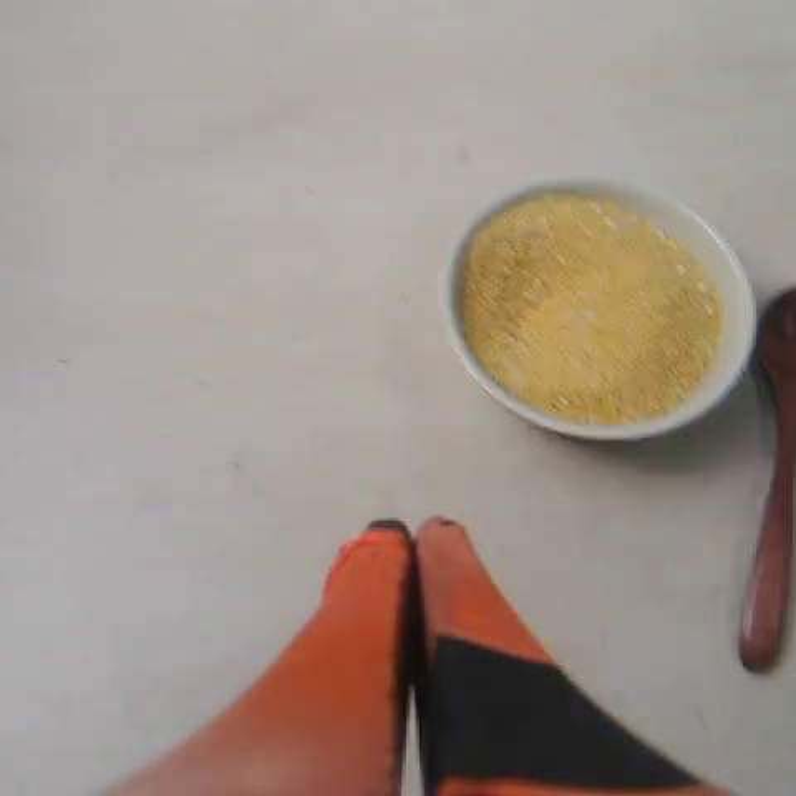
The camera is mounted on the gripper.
Using clock directions with 12 straight ahead, is the bowl at column 664, row 211 nearer 9 o'clock or 3 o'clock for someone behind the camera facing the same way?
3 o'clock
If this photo were placed immediately to the left of another photo, would the handle at column 763, row 622 be closer to the join than to this photo's outer edge?
yes
